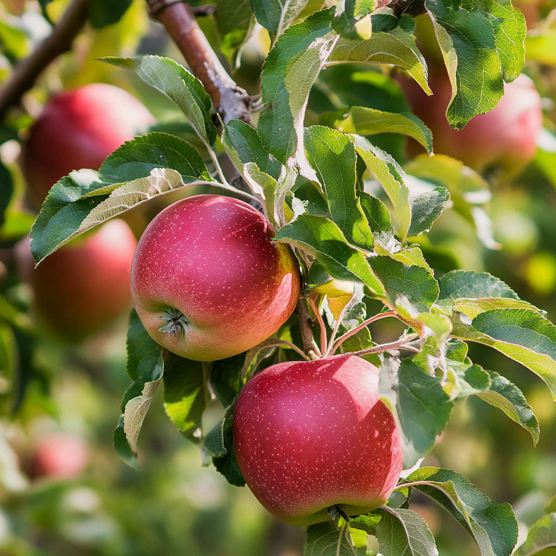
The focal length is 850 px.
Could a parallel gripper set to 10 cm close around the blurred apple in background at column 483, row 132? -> Yes
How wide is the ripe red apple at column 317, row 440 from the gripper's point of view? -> 6.8 cm
